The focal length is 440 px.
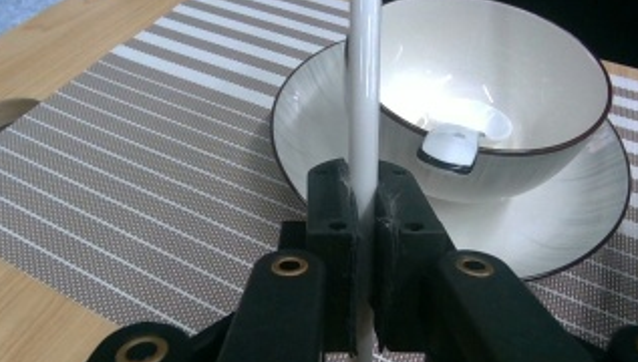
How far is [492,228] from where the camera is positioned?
21.3 centimetres

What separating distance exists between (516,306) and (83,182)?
0.23 metres

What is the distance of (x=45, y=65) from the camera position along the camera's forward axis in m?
0.30

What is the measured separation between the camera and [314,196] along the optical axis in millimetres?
92

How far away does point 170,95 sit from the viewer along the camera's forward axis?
282mm

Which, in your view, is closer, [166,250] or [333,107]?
[166,250]

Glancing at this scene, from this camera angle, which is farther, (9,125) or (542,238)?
(9,125)

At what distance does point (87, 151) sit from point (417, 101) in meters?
0.19

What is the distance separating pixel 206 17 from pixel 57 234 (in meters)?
0.21

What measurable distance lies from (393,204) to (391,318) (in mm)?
22

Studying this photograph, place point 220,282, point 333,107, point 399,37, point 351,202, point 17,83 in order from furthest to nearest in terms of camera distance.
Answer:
point 17,83
point 333,107
point 399,37
point 220,282
point 351,202

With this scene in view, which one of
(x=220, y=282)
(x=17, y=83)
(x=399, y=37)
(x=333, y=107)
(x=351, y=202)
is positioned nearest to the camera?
(x=351, y=202)

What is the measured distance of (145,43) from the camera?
319 mm

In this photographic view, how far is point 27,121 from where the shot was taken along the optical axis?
26.2cm

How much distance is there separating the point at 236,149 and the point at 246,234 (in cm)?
5.9

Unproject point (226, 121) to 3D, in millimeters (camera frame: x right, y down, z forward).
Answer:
(-57, -36, 268)

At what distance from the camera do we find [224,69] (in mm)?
302

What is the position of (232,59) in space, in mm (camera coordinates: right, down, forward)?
(-61, -86, 309)

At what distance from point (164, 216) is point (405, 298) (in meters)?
0.17

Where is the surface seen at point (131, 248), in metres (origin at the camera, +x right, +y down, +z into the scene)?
(-0.090, 0.032, 0.208)

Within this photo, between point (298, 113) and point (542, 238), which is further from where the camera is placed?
point (298, 113)

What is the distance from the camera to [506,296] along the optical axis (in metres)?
0.07

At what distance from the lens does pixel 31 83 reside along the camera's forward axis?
286 mm
